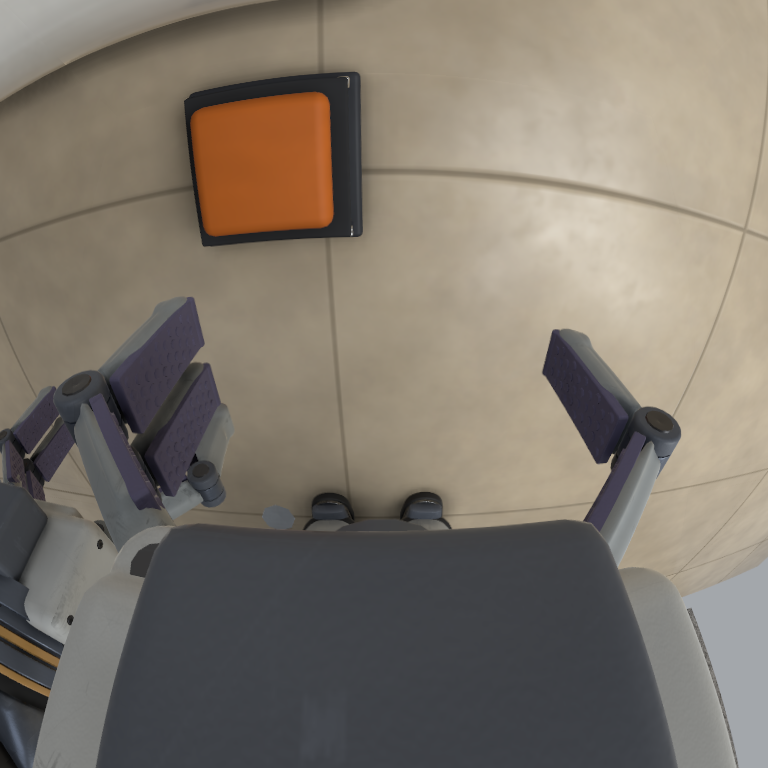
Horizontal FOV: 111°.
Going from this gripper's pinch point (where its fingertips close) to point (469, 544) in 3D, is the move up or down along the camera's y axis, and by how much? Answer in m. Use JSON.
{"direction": "down", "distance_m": 0.021}

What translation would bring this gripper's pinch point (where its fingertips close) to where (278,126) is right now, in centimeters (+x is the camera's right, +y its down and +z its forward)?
(-8.8, -20.8, 14.7)

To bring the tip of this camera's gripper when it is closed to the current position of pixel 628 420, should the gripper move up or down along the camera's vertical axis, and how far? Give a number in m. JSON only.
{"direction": "down", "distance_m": 0.022}

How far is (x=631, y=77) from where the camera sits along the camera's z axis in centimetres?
28.9

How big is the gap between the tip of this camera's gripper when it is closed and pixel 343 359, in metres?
0.389

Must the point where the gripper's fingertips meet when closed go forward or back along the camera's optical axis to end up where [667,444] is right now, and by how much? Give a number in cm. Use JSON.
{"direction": "back", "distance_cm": 5.2}

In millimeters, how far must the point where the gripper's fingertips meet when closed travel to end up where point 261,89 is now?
315

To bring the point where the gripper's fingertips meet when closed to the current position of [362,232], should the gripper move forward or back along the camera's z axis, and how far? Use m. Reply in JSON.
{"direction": "forward", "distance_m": 0.271}

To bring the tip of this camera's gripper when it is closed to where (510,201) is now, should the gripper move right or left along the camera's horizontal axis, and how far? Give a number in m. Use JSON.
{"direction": "right", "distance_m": 0.143}

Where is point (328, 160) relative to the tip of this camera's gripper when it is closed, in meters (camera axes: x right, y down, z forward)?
(-0.046, -0.184, 0.174)

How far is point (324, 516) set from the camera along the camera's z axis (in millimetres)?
666

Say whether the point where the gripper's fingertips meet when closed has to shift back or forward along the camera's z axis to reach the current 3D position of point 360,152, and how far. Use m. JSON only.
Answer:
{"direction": "forward", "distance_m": 0.217}

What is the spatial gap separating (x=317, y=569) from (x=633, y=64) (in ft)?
1.753

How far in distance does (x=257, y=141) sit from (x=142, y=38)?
0.230 metres

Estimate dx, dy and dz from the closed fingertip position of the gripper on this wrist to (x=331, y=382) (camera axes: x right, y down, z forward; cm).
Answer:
(-7.0, 1.0, 40.7)

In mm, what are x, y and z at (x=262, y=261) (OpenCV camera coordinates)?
(-142, -143, 433)

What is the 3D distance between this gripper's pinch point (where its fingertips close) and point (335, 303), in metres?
0.352

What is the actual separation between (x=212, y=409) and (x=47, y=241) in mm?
520

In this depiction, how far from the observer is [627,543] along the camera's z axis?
6.6cm

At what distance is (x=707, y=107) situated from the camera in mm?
290
